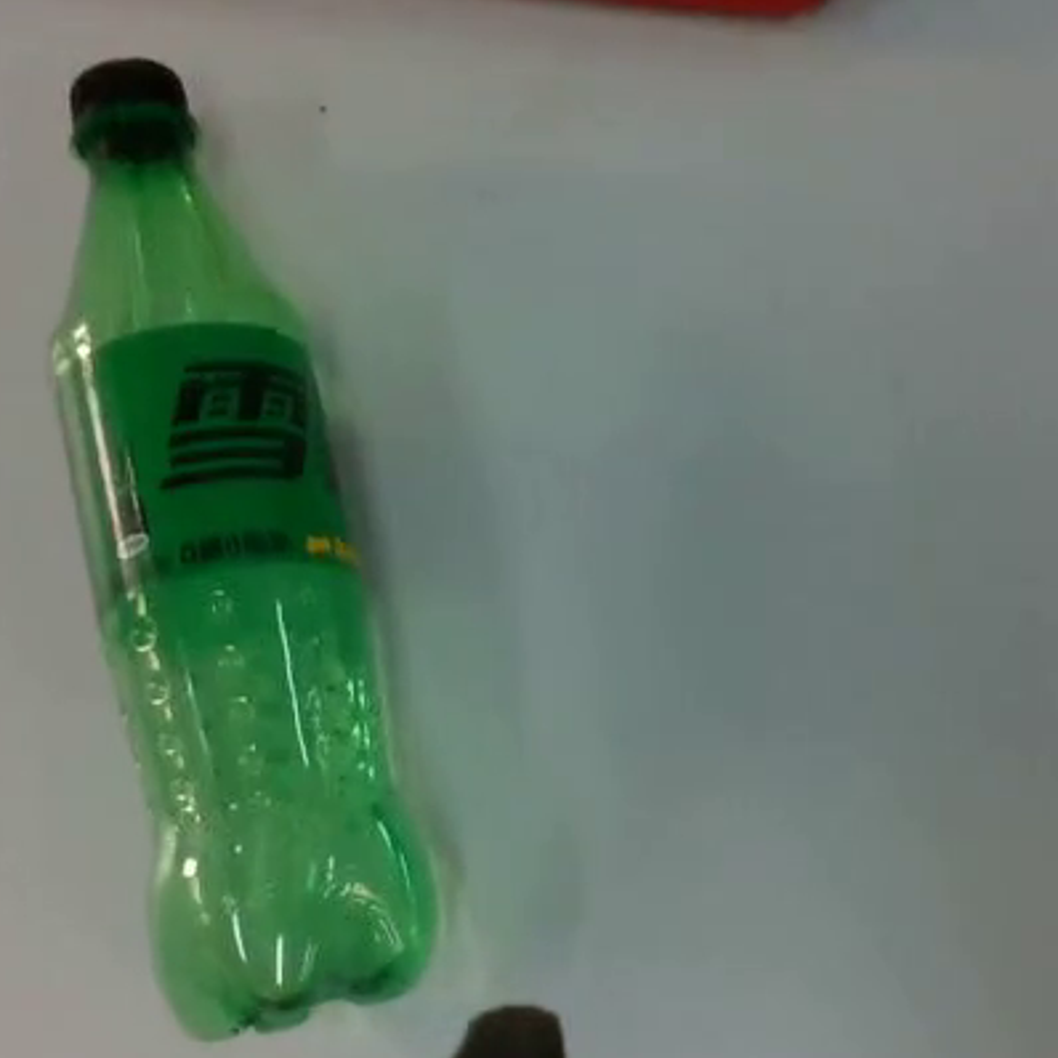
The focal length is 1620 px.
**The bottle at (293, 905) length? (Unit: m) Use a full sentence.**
The maximum extent of the bottle at (293, 905) is roughly 0.24 m.

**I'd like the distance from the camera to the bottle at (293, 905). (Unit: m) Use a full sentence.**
The bottle at (293, 905) is at a depth of 0.35 m.

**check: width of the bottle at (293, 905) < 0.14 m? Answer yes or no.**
Yes

